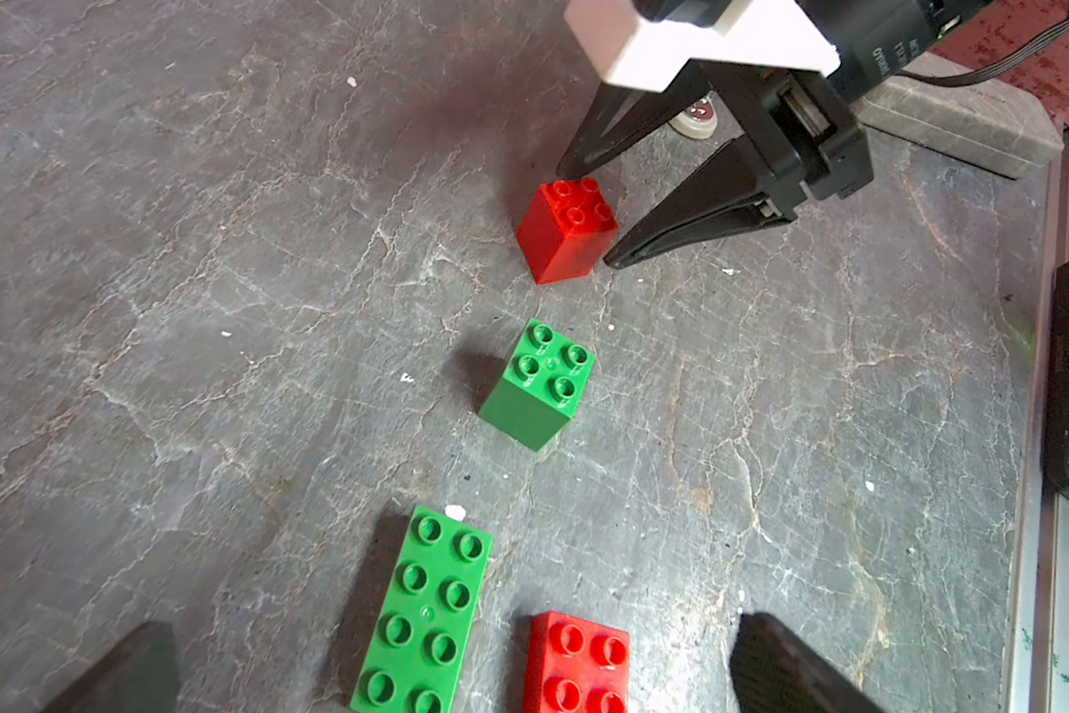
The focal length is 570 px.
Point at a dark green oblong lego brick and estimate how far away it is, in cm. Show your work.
Pixel: (408, 677)
Edge pixels: (380, 609), (468, 637)
Apparent size = sqrt((468 - 380)**2 + (637 - 609)**2) = 92 px
True size ~ 3.2 cm
Distance from the camera = focal length * true size / apparent size = 570 * 3.2 / 92 = 19.8 cm
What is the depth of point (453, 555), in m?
0.207
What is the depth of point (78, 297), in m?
0.239
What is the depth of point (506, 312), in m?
0.287
